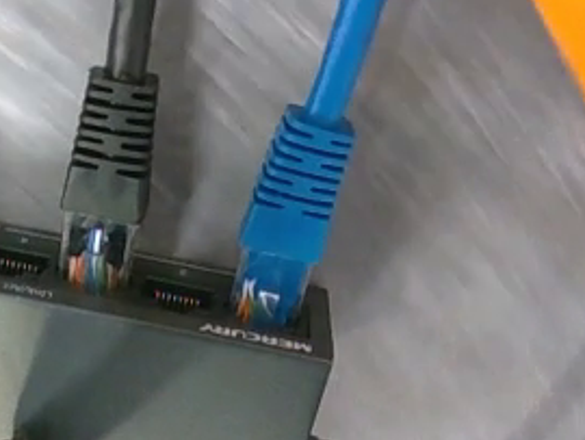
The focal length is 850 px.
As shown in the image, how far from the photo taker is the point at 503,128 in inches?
5.80

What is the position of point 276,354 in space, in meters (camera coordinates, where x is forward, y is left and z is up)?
(0.139, 0.003, -0.022)

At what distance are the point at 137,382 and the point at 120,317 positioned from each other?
0.041 ft

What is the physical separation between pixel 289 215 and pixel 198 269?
0.082 ft

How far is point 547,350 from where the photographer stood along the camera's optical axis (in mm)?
165

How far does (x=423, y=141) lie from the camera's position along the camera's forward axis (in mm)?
148

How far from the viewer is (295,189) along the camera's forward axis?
136mm

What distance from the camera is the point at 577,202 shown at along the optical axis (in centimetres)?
15.3

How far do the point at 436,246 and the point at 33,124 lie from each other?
2.91 inches

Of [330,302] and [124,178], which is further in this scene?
[330,302]

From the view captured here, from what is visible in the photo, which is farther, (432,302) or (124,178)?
(432,302)

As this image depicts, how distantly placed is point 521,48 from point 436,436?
0.250 feet

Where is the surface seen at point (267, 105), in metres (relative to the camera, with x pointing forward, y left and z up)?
(0.145, 0.005, 0.019)

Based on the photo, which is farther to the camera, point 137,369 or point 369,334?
point 369,334

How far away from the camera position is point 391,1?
0.139m

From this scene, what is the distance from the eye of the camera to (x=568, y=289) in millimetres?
159

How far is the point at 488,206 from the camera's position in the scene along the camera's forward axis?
0.153 metres

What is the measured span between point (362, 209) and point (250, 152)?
2.2 cm

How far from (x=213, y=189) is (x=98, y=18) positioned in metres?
0.034

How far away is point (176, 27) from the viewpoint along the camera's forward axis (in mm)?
140

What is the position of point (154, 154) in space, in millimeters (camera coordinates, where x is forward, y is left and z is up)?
(148, 24, 11)
